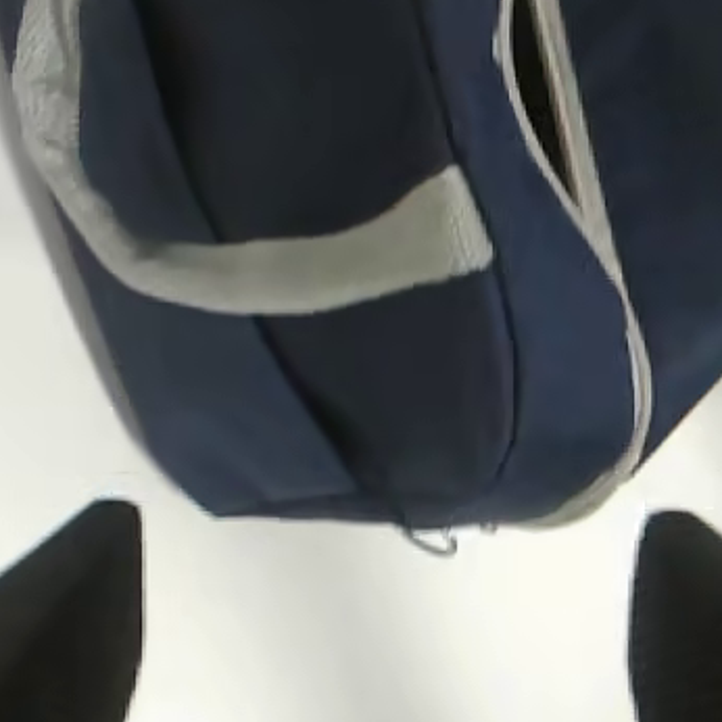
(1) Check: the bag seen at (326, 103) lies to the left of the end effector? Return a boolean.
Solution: true
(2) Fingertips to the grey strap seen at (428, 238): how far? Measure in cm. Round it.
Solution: The gap is 10 centimetres.
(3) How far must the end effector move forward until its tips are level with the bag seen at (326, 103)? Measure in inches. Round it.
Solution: The bag seen at (326, 103) is 5 inches ahead.
